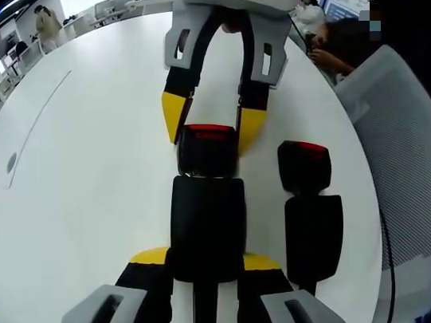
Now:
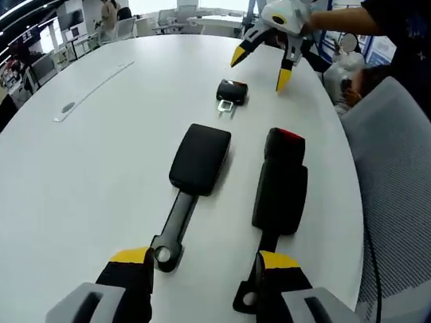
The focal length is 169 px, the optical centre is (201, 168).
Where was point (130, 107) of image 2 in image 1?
[77, 148]
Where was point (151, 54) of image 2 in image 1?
[89, 55]
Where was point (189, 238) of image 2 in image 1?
[224, 315]
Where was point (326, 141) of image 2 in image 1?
[334, 130]
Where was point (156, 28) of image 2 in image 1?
[94, 22]
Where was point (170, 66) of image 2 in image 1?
[115, 65]
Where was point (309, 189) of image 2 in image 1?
hidden
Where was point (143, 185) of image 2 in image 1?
hidden
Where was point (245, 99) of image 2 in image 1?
hidden
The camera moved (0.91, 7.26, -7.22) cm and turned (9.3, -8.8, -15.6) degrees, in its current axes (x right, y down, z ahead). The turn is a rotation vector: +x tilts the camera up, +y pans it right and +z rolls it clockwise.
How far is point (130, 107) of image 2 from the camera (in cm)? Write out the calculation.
Match in image 1: (77, 148)
Lens distortion: too large to triangulate
Estimated depth ≈ 25.7 cm
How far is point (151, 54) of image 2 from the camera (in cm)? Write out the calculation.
Match in image 1: (89, 55)
Lens distortion: too large to triangulate
Estimated depth ≈ 40.8 cm
